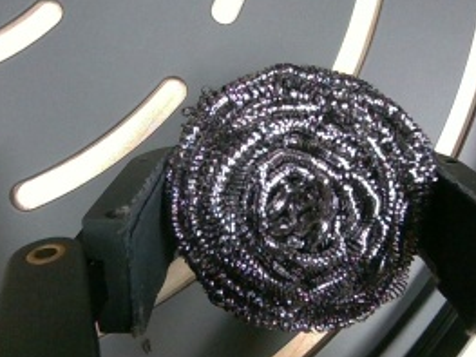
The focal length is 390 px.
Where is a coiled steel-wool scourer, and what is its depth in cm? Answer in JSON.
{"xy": [301, 174], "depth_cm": 7.6}
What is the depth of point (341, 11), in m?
0.121
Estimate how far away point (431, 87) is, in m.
0.124
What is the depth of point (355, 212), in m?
0.079
